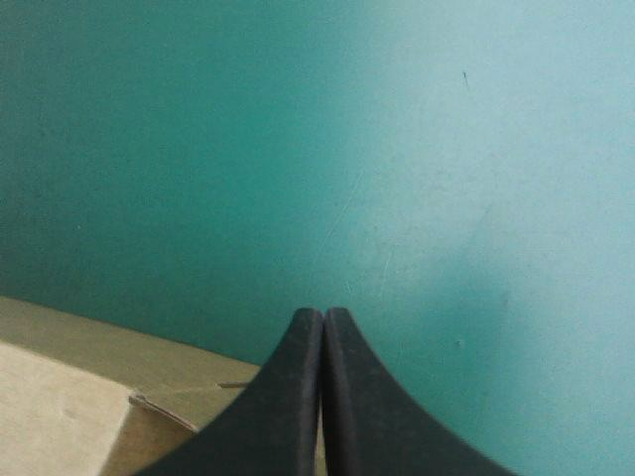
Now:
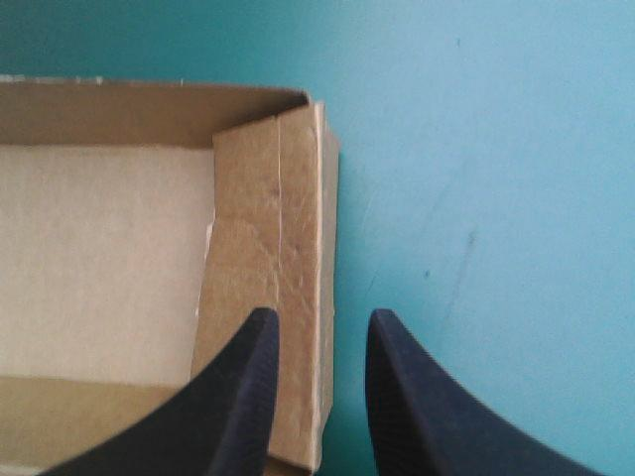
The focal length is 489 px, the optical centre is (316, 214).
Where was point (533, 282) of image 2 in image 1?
[585, 346]
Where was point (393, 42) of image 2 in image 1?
[392, 87]
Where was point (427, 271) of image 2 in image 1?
[457, 340]
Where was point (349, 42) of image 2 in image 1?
[346, 94]
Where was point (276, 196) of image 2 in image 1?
moved
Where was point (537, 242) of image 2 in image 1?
[585, 298]
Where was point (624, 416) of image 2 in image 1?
out of view
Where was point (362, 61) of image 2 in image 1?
[362, 113]
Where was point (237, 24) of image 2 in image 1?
[231, 93]
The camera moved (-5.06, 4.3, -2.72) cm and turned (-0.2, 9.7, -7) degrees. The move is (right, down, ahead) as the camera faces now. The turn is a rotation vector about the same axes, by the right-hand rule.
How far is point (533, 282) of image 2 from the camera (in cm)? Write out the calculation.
Match in image 1: (585, 346)
Lens distortion: small
Corrected for the turn = (585, 346) rotated by (0.2, -9.7, 7) degrees = (469, 360)
Shift in y = 360 - 282 = 78 px
Pixels from centre = 360 - 214 = 146 px
Depth = (focal length * move down - pixels from centre * move ahead) / shift = (489 * 4.3 - 146 * (-2.72)) / 78 = (2102.7 - (-397.12)) / 78 = 2499.82 / 78 = 32.0 cm
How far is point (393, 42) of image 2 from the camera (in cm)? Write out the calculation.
Match in image 1: (392, 87)
Lens distortion: small
Corrected for the turn = (392, 87) rotated by (0.2, -9.7, 7) degrees = (324, 92)
Shift in x = 324 - 393 = -69 px
Pixels from centre = 324 - 316 = 8 px
Depth = (focal length * move right - pixels from centre * move ahead) / shift = (489 * (-5.06) - 8 * (-2.72)) / (-69) = (-2474.34 - (-21.76)) / (-69) = -2452.58 / (-69) = 35.5 cm
